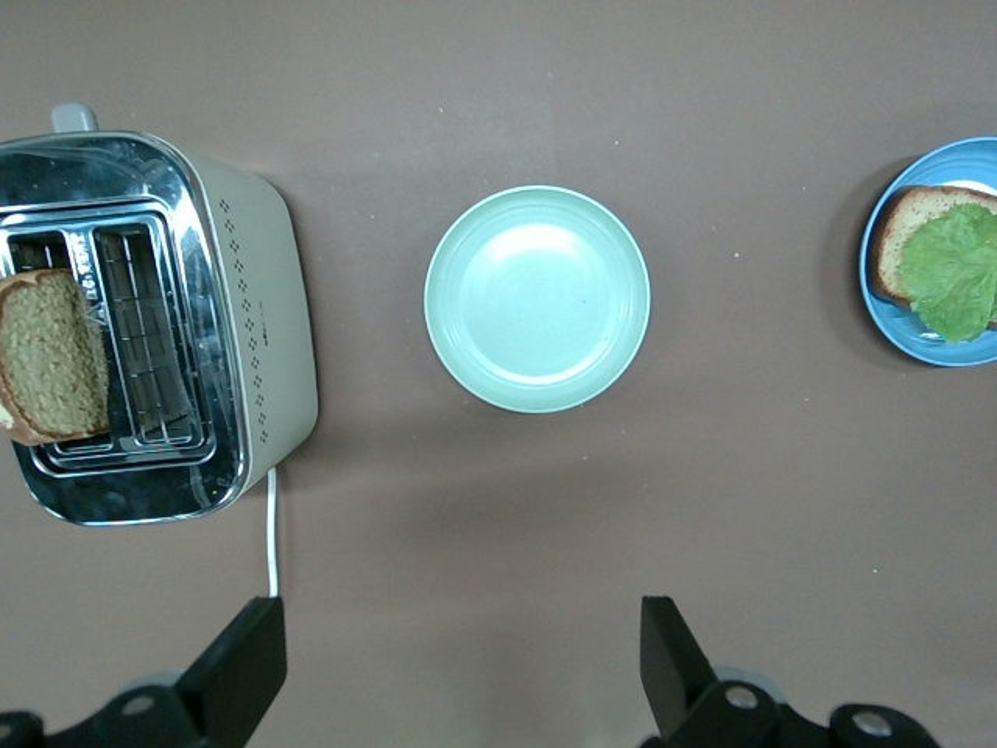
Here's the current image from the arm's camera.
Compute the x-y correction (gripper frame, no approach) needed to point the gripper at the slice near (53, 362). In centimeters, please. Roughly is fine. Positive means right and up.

[-27, 6]

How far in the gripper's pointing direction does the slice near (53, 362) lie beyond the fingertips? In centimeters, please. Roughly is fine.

21

